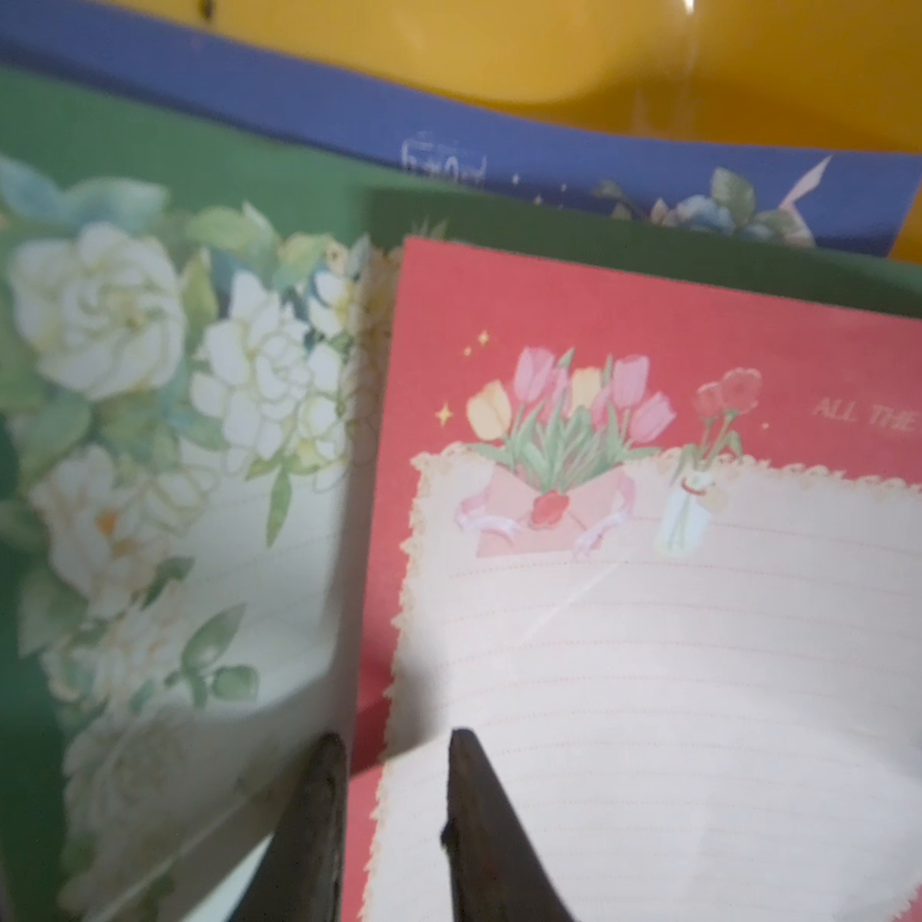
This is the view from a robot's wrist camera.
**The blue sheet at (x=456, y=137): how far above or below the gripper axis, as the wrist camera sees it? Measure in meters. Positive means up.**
+0.093

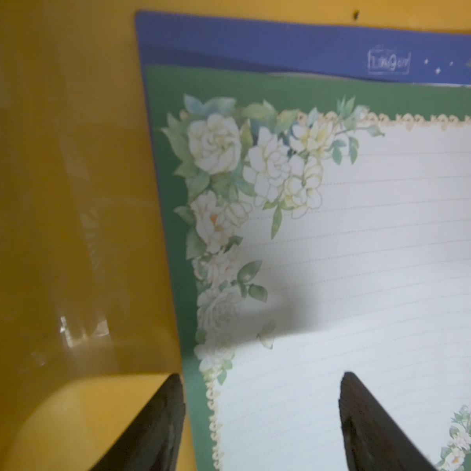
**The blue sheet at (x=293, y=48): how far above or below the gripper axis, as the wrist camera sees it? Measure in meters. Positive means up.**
+0.098

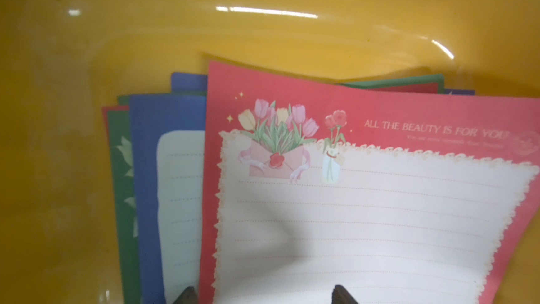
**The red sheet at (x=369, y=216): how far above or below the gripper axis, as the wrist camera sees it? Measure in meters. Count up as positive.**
+0.020

